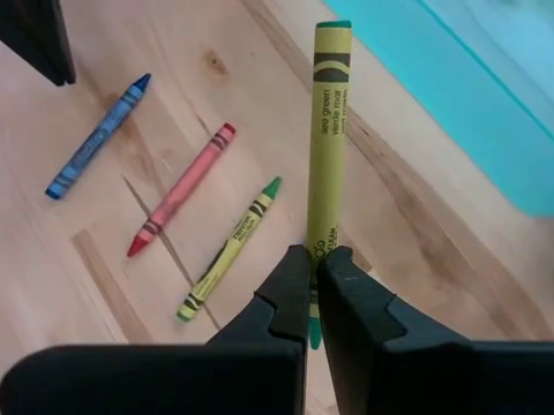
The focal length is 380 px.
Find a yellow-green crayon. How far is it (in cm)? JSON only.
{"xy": [249, 220], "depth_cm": 20.8}
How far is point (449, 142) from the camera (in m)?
0.215
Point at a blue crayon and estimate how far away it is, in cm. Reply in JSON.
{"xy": [124, 105], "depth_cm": 22.1}
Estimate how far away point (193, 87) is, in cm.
22.8
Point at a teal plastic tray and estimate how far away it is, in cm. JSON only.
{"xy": [526, 70], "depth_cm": 22.1}
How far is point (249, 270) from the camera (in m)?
0.206
